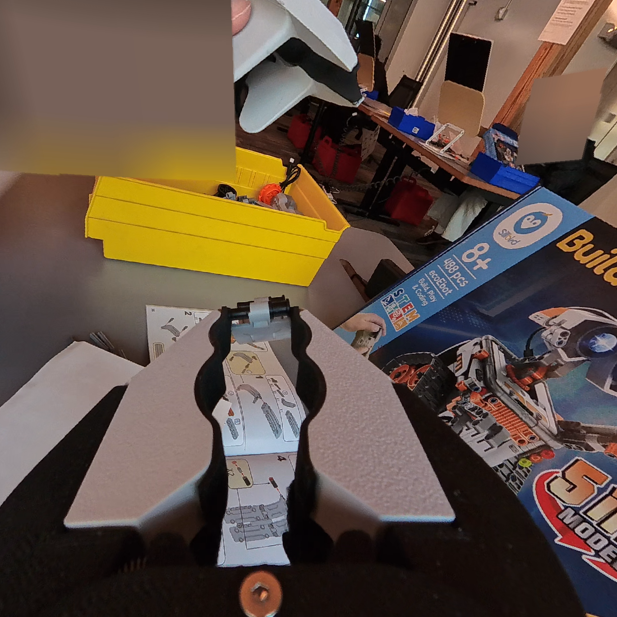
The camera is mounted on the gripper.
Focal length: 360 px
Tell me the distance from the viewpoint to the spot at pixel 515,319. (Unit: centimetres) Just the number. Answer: 27.4
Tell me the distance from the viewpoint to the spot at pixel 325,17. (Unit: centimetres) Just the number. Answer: 18.8
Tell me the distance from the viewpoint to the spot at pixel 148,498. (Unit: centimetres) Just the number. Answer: 6.1
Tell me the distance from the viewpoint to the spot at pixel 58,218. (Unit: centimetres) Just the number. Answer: 42.5
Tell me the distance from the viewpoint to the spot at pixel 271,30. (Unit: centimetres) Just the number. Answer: 19.6
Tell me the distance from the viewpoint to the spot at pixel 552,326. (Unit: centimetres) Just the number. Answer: 25.6
